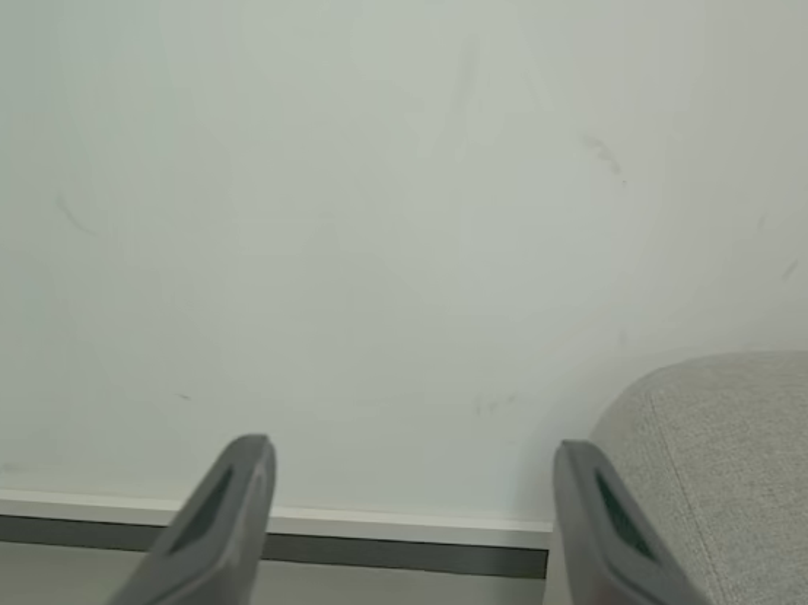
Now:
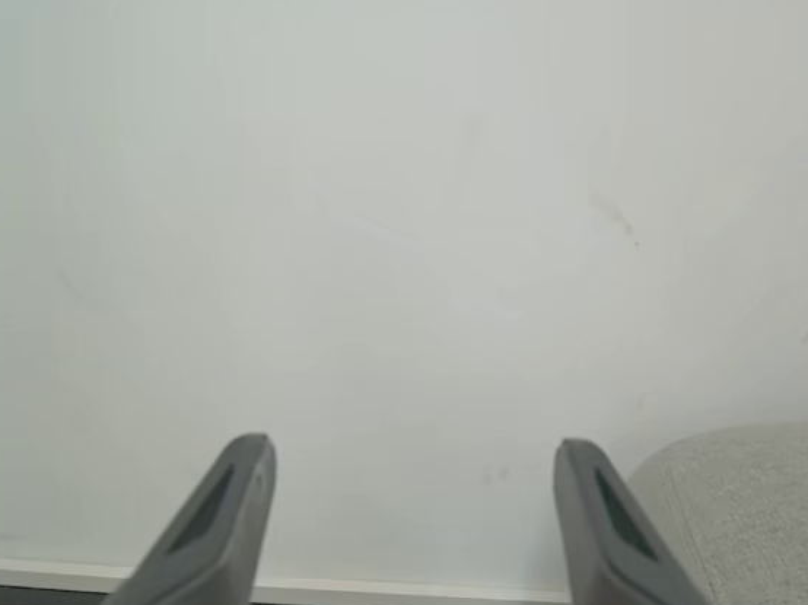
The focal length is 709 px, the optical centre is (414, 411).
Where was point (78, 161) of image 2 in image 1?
[81, 95]
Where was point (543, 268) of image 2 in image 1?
[533, 206]
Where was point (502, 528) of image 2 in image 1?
[490, 460]
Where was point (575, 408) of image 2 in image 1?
[561, 344]
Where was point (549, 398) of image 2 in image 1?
[537, 334]
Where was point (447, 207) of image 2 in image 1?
[441, 144]
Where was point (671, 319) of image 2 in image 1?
[655, 257]
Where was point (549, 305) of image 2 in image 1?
[538, 242]
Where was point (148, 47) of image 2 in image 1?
out of view
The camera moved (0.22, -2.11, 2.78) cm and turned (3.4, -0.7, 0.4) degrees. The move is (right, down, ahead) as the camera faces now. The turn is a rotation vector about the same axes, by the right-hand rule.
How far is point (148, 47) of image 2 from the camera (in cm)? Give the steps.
Same point in image 1: out of view, so can't triangulate
Estimated depth ~ 48.5 cm
